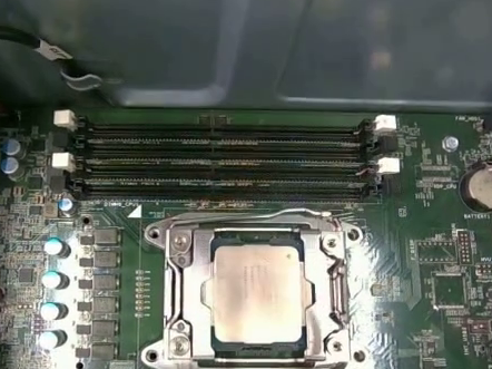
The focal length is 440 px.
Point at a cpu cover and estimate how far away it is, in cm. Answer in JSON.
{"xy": [190, 297], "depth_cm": 19.8}
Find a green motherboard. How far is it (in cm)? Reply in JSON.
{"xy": [422, 263], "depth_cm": 20.9}
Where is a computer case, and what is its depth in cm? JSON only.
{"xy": [177, 30], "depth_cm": 16.6}
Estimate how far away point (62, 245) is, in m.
0.199
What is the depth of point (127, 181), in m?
0.211
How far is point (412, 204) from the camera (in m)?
0.214
